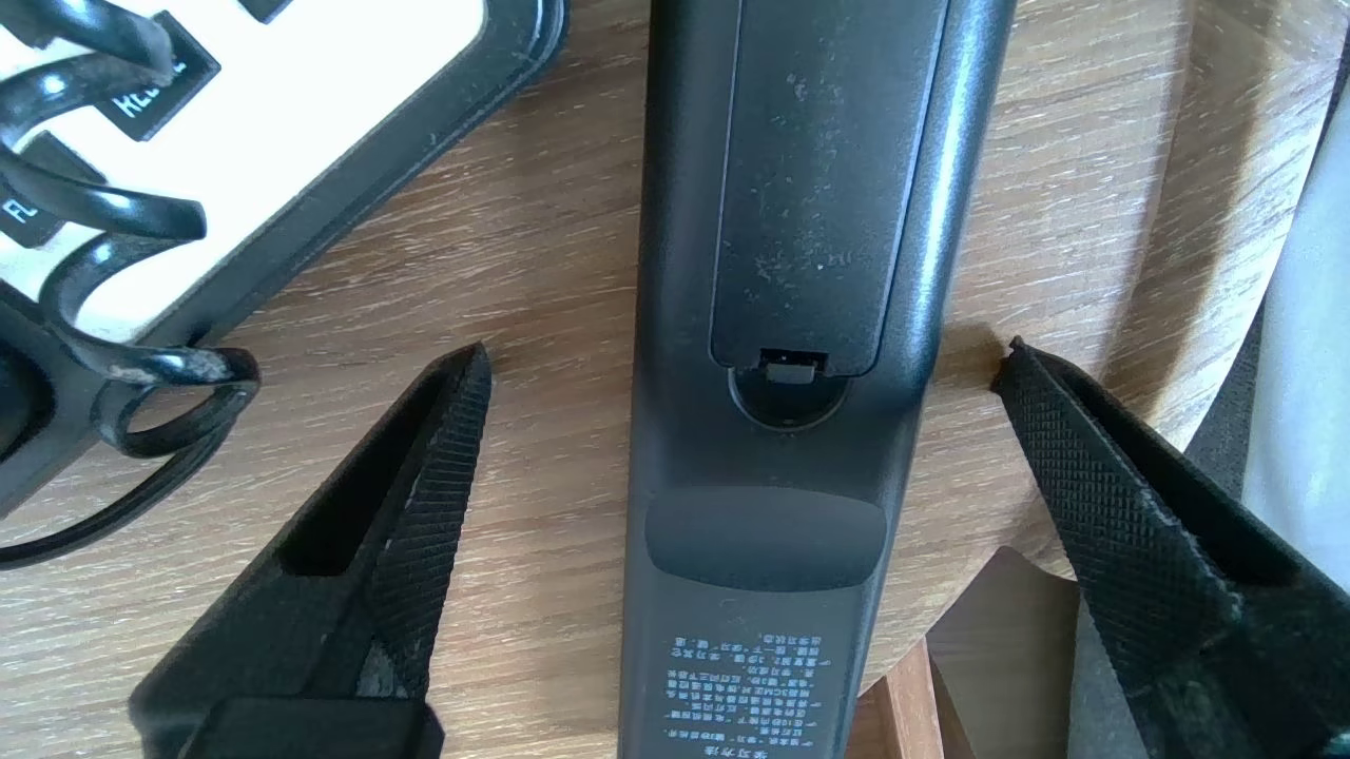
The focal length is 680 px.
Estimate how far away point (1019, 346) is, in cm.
12.0
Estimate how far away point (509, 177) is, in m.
0.12
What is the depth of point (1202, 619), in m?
0.07
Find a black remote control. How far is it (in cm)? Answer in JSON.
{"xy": [802, 210], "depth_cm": 9.5}
